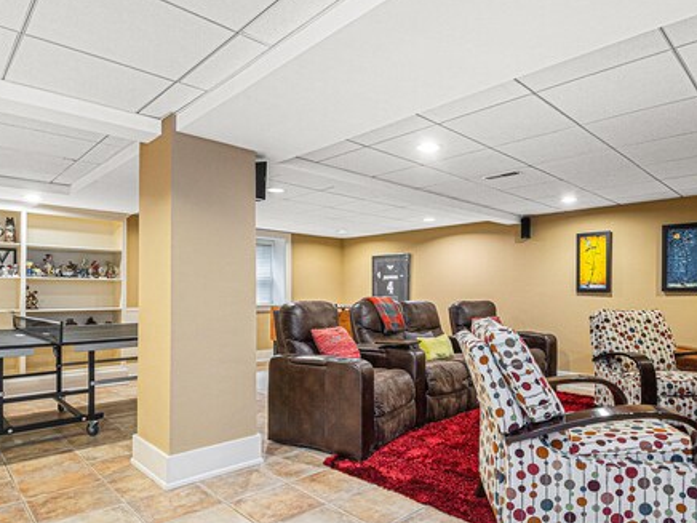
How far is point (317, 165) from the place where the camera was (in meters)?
4.13

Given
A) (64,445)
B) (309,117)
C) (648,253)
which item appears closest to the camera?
(309,117)

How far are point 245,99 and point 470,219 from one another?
476 centimetres

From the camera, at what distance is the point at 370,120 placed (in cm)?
275

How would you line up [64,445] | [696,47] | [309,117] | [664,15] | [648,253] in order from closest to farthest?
[664,15] < [696,47] < [309,117] < [64,445] < [648,253]

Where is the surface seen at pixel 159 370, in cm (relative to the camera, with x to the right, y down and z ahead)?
(-117, 68, 309)

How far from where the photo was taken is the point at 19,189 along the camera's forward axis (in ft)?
17.0

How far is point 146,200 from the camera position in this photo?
3.36m

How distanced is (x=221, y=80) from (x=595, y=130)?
2.29 meters

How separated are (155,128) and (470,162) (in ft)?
7.58

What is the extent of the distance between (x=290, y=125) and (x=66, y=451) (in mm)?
2895

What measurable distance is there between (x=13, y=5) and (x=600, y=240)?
5.66 meters

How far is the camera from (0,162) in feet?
14.1

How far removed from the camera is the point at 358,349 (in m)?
4.13

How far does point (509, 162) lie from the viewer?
3.83 m

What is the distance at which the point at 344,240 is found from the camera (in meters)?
9.45

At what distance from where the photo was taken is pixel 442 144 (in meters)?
3.47

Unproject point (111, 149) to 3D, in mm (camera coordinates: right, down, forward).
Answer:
(-1816, -857, 3916)

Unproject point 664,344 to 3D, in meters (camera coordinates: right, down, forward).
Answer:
(2.89, 0.76, 4.17)

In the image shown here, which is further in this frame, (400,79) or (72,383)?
(72,383)

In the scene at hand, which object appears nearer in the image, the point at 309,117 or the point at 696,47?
the point at 696,47

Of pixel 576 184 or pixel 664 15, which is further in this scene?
pixel 576 184

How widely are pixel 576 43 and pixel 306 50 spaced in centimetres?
107
